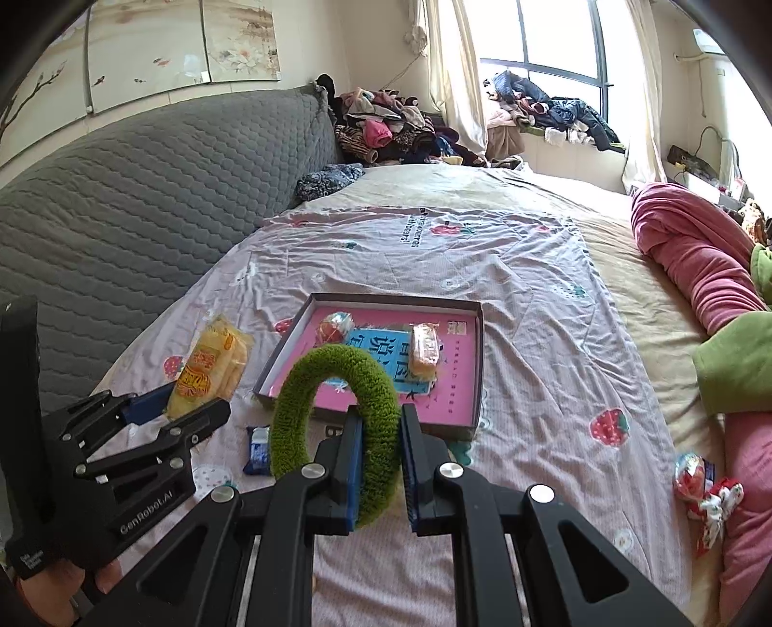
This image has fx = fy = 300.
Input: A scan reads the image's pixels row by row starting from the top. Which does it reach first, the red-wrapped sweet or the blue packet near (258, 449)?
Output: the red-wrapped sweet
Input: If the blue packet near (258, 449) started tipping sideways toward the small orange packet near (425, 350), which side of the blue packet near (258, 449), right or left as the camera sees it, would need a brace?
Output: right
Input: Which direction, left or right, would a camera pan that heads toward the blue packet near (258, 449)?
Output: left
